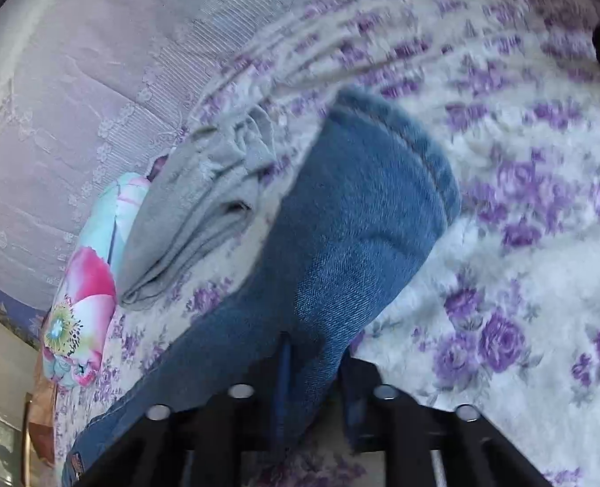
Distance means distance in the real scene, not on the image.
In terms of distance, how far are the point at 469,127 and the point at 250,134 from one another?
0.210 m

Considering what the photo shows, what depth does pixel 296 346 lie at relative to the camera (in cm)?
10.2

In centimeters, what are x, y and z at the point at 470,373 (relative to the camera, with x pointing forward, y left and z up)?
(7.9, -6.4, -4.8)

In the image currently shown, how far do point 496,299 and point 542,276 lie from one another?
25 mm

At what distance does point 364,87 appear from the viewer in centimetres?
27.0

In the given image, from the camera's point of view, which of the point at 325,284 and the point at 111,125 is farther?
the point at 111,125

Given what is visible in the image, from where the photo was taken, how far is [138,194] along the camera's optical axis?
508 mm

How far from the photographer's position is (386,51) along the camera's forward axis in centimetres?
26.1

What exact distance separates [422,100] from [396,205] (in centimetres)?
16.7

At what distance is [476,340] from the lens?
8.5 centimetres

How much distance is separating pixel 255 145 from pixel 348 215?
7.85 inches

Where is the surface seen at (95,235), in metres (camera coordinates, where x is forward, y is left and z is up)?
(0.401, 0.378, 0.026)

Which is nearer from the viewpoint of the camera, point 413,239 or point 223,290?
point 413,239

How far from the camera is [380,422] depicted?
64 millimetres

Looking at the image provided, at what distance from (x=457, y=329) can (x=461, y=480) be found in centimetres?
6.3

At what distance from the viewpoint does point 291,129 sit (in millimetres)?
313

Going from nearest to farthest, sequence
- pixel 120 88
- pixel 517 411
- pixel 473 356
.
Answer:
pixel 517 411, pixel 473 356, pixel 120 88

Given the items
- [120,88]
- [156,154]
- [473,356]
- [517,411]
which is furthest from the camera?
[156,154]

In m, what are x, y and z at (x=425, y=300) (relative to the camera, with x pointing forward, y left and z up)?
(0.109, -0.055, -0.024)

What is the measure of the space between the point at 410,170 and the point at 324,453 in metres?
0.127

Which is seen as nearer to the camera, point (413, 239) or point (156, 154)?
point (413, 239)

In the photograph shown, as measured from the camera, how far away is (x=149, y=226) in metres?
0.304

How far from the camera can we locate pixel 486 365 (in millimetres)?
77
